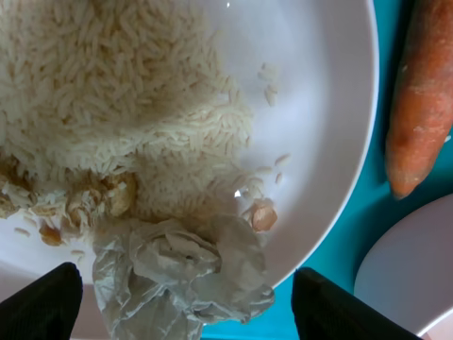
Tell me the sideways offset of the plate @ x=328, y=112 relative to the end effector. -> right 0.047 m
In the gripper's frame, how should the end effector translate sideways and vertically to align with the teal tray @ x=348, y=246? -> right 0.075 m, down 0.021 m
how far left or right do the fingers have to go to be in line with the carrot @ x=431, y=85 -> right 0.072 m
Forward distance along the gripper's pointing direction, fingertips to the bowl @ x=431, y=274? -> about 0.008 m
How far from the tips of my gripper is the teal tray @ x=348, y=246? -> about 0.087 m
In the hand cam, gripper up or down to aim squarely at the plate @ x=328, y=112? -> up
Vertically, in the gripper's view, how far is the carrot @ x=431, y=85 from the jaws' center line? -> up 0.056 m
